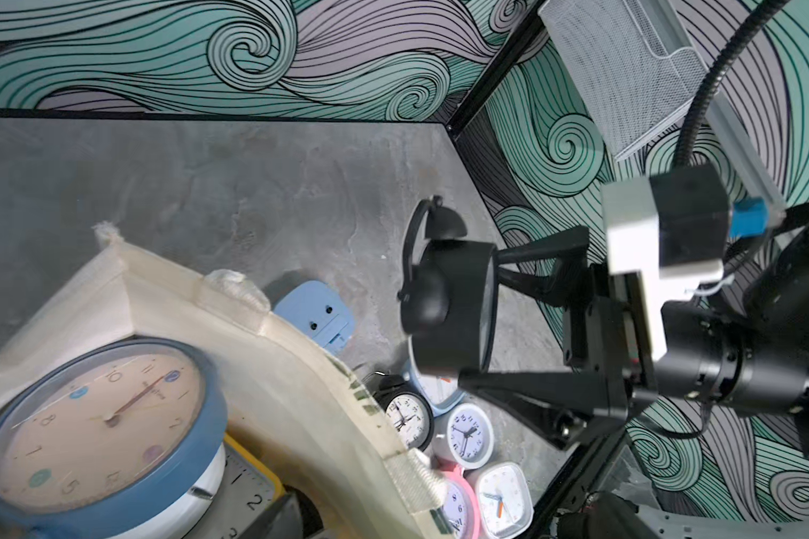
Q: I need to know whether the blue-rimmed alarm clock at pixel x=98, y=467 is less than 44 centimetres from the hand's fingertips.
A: yes
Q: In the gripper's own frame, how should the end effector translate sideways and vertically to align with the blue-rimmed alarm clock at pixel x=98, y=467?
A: 21.1 centimetres left and 9.5 centimetres down
